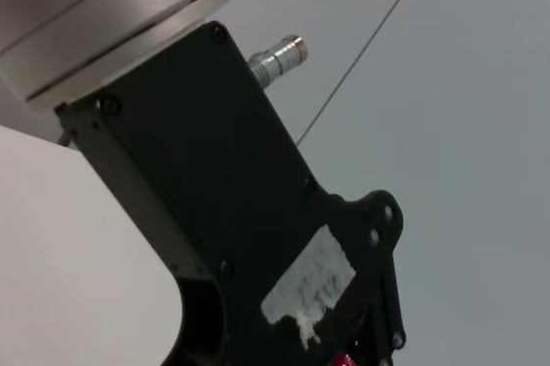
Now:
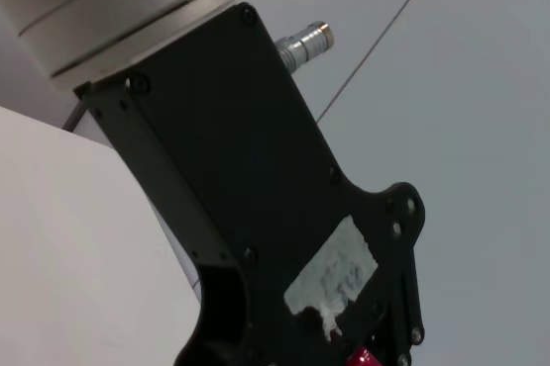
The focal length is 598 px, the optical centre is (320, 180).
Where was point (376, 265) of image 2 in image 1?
[353, 273]
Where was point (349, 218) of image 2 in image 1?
[325, 227]
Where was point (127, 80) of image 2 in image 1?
[97, 102]
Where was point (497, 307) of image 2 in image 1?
[490, 307]
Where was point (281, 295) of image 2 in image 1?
[258, 305]
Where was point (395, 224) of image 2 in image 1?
[373, 231]
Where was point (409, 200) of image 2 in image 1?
[387, 207]
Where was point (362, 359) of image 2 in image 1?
[342, 365]
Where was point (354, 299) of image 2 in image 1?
[332, 306]
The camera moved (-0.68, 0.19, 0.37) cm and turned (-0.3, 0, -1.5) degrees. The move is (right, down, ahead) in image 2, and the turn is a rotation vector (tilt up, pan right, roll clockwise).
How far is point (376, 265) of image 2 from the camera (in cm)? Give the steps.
Same point in image 1: (353, 273)
Lens distortion: small
Corrected for the turn = (353, 273) rotated by (0.3, 0, 1.5) degrees = (351, 271)
Parallax in x = 351 - 376 = -25 px
Pixels from centre = 351 - 320 = 31 px
Depth = (focal length * move right - pixels from centre * move ahead) / parallax = (598 * (-0.68) - 31 * 0.37) / (-25) = (-406.64 - 11.47) / (-25) = -418.11 / (-25) = 16.7 cm
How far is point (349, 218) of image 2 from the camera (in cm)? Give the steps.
Same point in image 1: (325, 227)
Lens distortion: small
Corrected for the turn = (325, 227) rotated by (0.3, 0, 1.5) degrees = (324, 224)
Parallax in x = 324 - 349 = -25 px
Pixels from centre = 324 - 320 = 4 px
Depth = (focal length * move right - pixels from centre * move ahead) / parallax = (598 * (-0.68) - 4 * 0.37) / (-25) = (-406.64 - 1.48) / (-25) = -408.12 / (-25) = 16.3 cm
